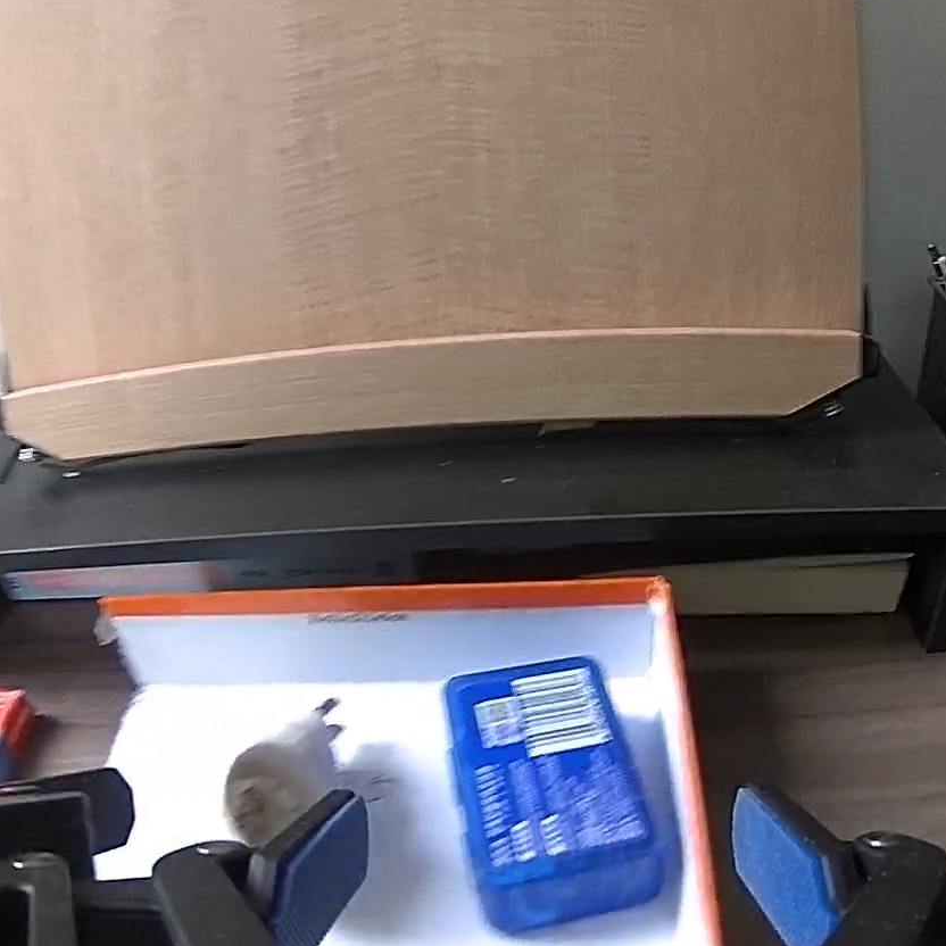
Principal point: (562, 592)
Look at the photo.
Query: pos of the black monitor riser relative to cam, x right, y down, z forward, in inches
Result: (-1.7, -1.4, 12.3)
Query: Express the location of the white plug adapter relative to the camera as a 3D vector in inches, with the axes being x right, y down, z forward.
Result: (-3.1, 2.2, 9.5)
